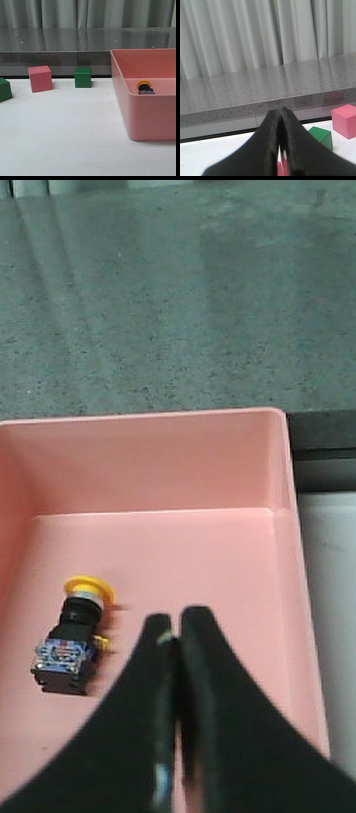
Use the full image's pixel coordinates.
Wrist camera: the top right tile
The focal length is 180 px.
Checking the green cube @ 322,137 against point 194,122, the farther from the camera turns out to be point 194,122.
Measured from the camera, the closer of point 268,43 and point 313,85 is point 313,85.
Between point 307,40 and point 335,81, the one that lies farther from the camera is point 307,40.
